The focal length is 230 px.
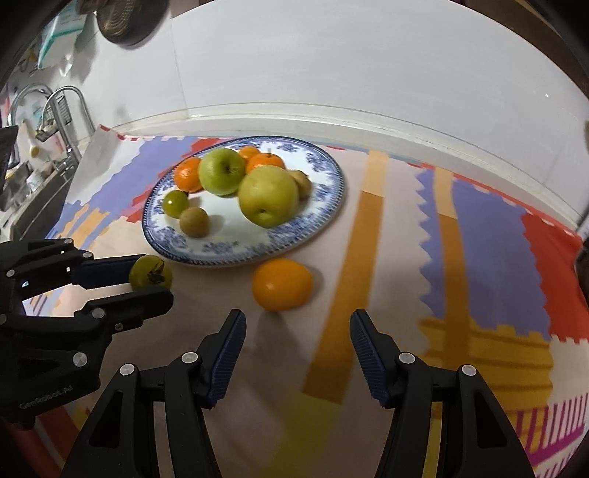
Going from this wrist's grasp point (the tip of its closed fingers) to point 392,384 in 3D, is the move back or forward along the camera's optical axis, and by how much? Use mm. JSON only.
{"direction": "back", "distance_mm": 64}

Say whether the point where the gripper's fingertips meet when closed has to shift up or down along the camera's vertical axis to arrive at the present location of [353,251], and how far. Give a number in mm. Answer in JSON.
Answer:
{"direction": "up", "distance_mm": 37}

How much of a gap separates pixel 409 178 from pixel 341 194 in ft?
0.346

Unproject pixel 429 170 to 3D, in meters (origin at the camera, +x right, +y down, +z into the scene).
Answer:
(0.164, -0.103, 0.235)

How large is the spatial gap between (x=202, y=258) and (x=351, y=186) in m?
0.163

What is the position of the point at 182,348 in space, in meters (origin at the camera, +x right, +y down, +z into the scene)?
(-0.078, 0.065, 0.130)

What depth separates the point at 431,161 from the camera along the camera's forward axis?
0.232 metres

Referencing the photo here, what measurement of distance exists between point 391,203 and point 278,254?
0.415ft

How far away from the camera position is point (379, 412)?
10.3 cm

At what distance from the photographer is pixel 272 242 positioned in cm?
17.2

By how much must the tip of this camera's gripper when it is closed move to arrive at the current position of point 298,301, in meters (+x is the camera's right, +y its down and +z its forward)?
(-0.001, -0.007, 0.007)

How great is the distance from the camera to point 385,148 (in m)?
0.248

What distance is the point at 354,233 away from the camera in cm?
18.9

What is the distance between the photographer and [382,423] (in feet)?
0.322

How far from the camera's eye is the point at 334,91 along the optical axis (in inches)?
8.93

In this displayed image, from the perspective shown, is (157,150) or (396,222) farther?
(157,150)

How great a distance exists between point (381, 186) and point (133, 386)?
0.261 meters

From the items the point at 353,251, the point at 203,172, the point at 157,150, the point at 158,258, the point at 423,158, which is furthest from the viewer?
the point at 157,150

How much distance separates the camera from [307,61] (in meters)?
0.203

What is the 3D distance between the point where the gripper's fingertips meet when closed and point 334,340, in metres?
0.029

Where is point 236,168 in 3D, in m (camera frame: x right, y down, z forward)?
(-0.060, -0.082, 0.205)

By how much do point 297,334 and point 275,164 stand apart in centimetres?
15.2

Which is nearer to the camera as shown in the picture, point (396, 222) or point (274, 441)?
point (274, 441)

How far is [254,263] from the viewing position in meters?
0.171

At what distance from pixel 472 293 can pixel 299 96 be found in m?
0.297

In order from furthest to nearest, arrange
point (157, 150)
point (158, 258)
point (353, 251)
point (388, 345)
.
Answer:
point (157, 150)
point (353, 251)
point (158, 258)
point (388, 345)

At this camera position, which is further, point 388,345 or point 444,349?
point 444,349
